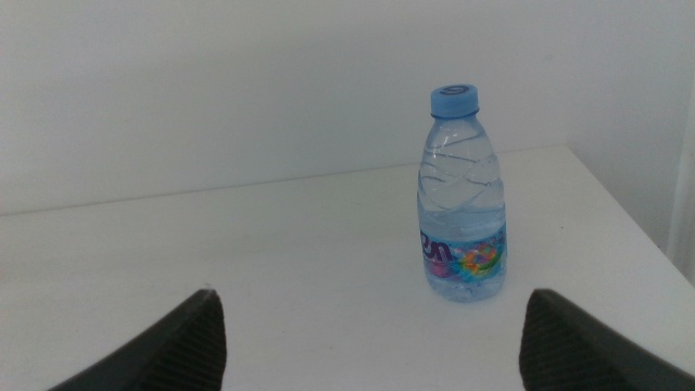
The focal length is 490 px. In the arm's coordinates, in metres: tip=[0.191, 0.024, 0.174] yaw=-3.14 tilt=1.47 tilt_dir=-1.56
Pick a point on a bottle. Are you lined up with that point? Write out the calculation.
Bottle: at (462, 217)
Spot straight below the gripper: below the picture
Gap right in the picture ≈ 0.061 m
Gap up in the picture ≈ 0.205 m
Picture right, in the arm's axes = (cos(yaw), sin(yaw)) = (cos(-3.14), sin(-3.14)) = (-1.000, -0.002)
Picture up, in the arm's axes = (-sin(yaw), cos(yaw)) = (0.002, -1.000)
Move = gap right × picture right + gap up × picture up = 0.061 × (-1.000, -0.002) + 0.205 × (0.002, -1.000) = (-0.061, -0.205) m
Target = tip + move = (0.191, 0.024) + (-0.061, -0.205) = (0.130, -0.181) m
Distance to move = √((-0.061)² + (-0.205)²) = 0.214 m
Lined up (within 0.02 m)? 0.214 ≥ 0.02, so no
